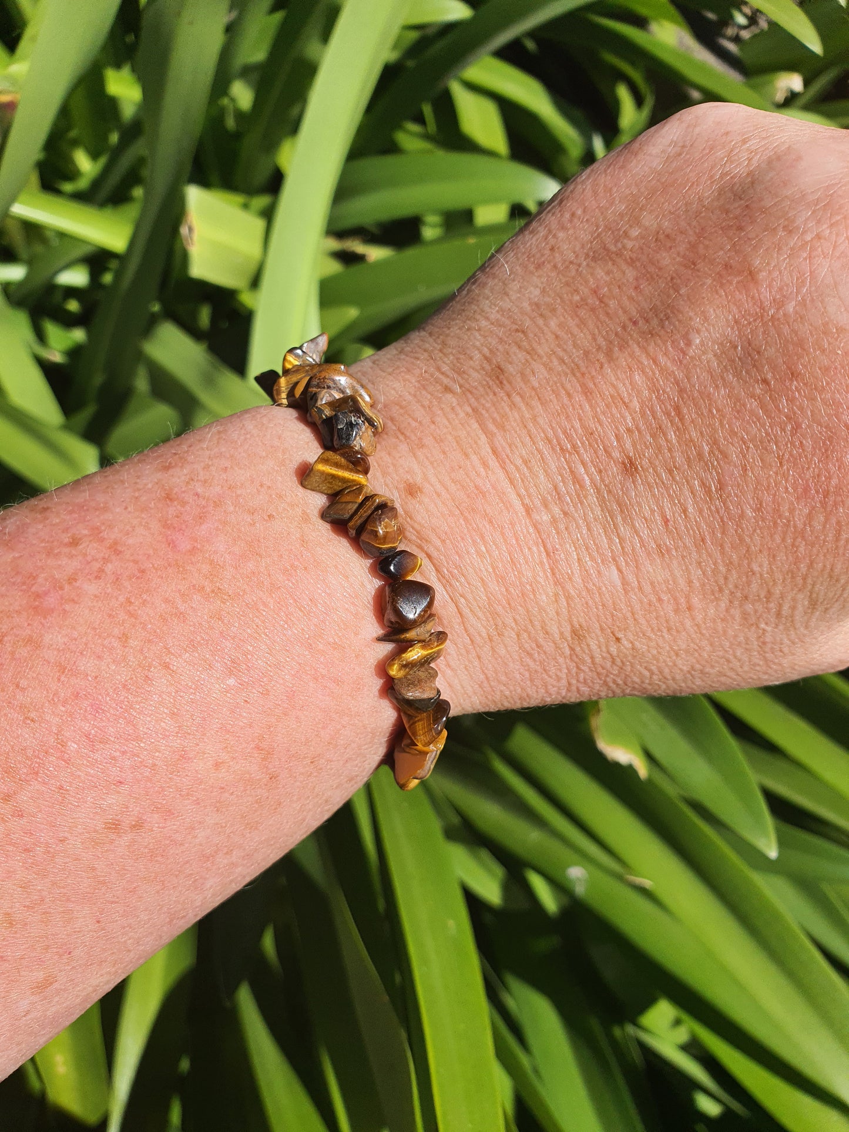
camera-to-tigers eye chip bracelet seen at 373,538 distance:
0.131 m
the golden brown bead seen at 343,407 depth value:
0.135 m
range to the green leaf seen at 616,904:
0.185 m
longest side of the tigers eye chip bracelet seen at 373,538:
0.061 m
